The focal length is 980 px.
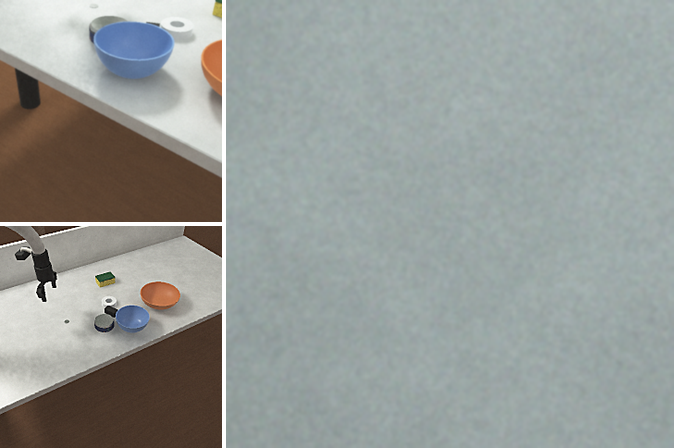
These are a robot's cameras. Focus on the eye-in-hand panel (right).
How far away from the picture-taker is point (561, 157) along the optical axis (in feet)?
0.92

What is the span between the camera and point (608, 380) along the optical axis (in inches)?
11.05

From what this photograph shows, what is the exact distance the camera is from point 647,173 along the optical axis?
10.85 inches

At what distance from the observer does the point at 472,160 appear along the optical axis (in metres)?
0.28

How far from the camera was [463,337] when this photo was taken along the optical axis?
0.29 m
